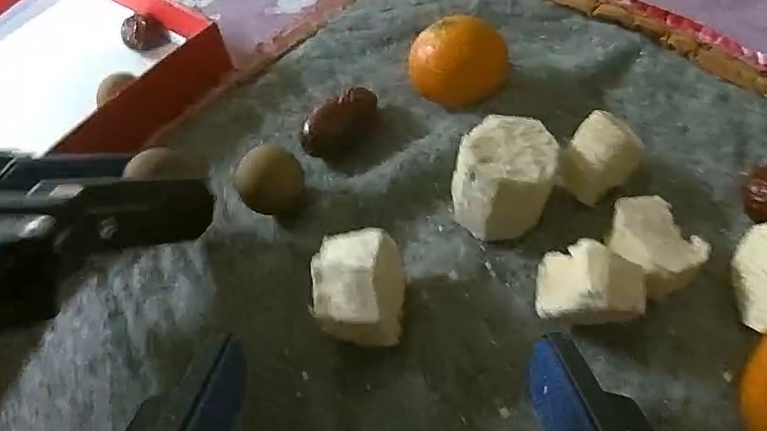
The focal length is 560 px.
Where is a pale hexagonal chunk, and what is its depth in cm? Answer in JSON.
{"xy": [507, 164], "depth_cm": 14.1}
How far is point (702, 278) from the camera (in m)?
0.14
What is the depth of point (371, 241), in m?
0.14
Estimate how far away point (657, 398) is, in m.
0.12
